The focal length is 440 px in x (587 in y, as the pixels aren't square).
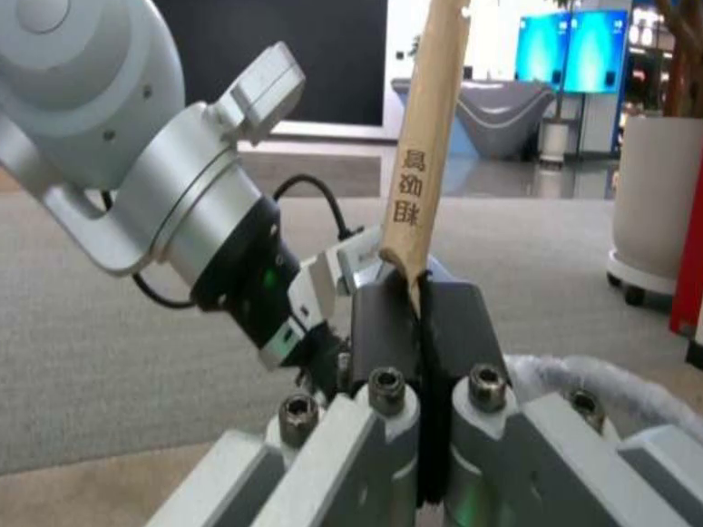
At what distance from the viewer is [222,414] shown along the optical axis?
907mm

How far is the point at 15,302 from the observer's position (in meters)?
1.30

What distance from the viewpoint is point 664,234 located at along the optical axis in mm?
1458

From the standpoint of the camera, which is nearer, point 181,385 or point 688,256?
point 181,385

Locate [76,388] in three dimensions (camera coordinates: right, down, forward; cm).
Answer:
(-58.1, 19.9, 94.6)

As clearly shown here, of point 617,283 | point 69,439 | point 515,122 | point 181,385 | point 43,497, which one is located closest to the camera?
point 43,497

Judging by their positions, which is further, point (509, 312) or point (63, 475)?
point (509, 312)

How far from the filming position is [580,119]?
20.549 ft

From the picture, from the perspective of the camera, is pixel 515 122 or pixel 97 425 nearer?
pixel 97 425

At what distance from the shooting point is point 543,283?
1.77 meters

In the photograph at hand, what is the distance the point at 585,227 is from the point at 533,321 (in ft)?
5.03

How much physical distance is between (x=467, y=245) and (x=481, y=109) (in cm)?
410.9

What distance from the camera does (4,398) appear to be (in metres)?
0.91

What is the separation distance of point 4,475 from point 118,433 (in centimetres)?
16.9

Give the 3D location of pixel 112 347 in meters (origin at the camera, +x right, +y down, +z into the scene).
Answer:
(-0.590, 0.156, 1.103)

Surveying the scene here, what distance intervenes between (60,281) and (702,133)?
2.07 metres

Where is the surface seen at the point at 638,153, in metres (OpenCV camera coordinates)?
(1.009, -0.290, 1.511)

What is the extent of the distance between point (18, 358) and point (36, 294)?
377mm

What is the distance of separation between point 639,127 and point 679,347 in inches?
22.23

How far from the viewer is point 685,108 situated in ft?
4.92

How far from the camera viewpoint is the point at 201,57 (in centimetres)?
616.6

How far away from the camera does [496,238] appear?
2.35m

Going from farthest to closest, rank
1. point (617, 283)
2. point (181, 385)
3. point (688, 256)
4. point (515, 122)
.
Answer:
point (515, 122)
point (617, 283)
point (688, 256)
point (181, 385)
